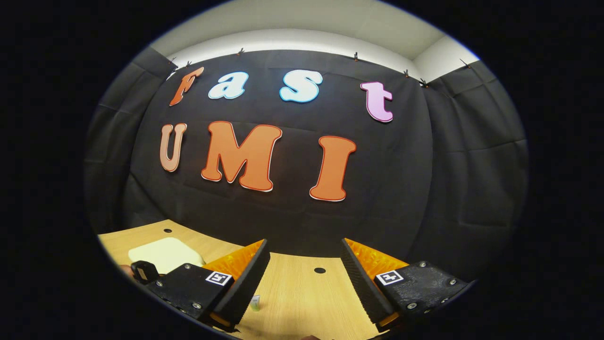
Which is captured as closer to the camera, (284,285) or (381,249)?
(284,285)

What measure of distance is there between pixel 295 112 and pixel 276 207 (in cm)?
47.8

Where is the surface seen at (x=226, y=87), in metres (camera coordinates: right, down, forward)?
(-0.419, -0.540, 0.619)

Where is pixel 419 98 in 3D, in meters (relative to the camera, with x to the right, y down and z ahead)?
(0.730, -0.540, 0.620)

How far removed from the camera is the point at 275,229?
0.64m

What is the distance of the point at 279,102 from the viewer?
2.036 feet

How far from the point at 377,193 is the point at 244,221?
63.4 centimetres

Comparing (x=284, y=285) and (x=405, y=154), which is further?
(x=405, y=154)

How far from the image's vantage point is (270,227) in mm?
639

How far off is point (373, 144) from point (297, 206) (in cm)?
46.2

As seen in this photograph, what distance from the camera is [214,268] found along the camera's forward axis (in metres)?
0.08

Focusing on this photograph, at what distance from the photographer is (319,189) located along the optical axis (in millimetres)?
629

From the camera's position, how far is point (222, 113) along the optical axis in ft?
2.00

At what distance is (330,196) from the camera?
2.071 ft

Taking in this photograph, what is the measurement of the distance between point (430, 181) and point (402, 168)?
23.8 centimetres

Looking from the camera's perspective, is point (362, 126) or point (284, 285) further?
point (362, 126)

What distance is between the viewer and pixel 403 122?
2.061ft

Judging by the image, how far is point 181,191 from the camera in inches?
23.81

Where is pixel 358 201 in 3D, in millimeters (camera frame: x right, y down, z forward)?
(245, 140, 636)

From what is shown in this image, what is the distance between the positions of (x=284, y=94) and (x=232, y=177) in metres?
0.50

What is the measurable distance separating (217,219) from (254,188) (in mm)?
281
